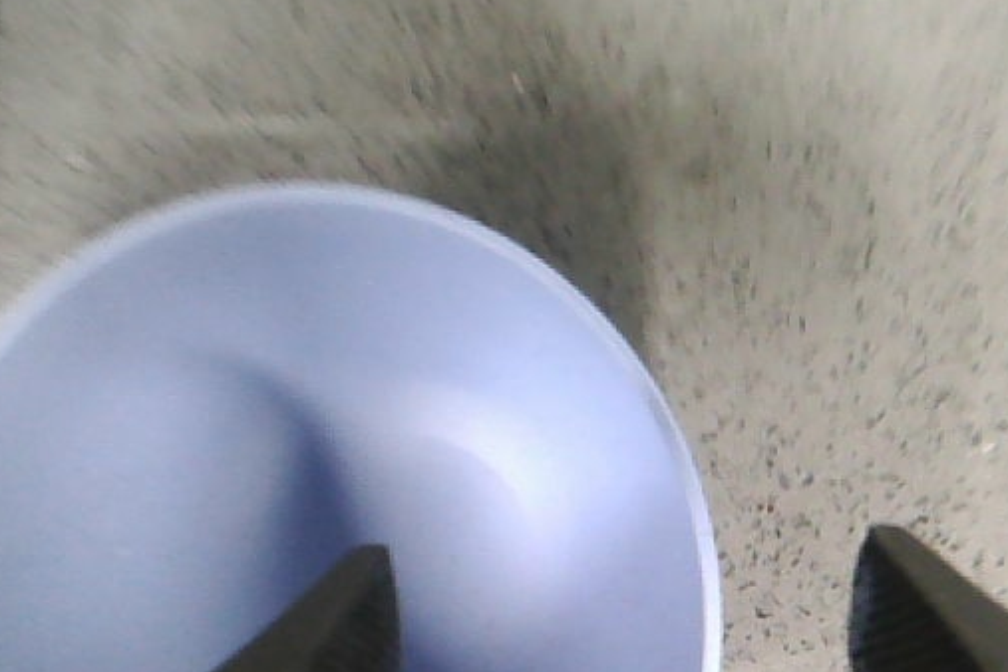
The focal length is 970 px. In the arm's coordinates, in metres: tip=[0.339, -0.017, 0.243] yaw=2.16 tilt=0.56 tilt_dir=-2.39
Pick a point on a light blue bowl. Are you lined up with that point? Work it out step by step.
Light blue bowl: pixel (285, 484)
Where the gripper would land: (666, 581)
Offset right in the image ≈ -0.094 m
Offset up in the image ≈ 0.023 m
Image right, in the arm's axes = (cos(yaw), sin(yaw)) = (cos(2.16), sin(2.16)) = (-0.556, 0.831)
Image up, in the arm's axes = (-sin(yaw), cos(yaw)) = (-0.831, -0.556)
Move = offset right * image right + offset up * image up = -0.094 * (-0.556, 0.831) + 0.023 * (-0.831, -0.556) = (0.033, -0.091) m
Target = tip + move = (0.339, -0.017) + (0.033, -0.091) = (0.372, -0.108) m
Length of the move = sqrt(0.033^2 + (-0.091)^2) = 0.097 m
Lined up (within 0.02 m)? 0.097 >= 0.02, so no
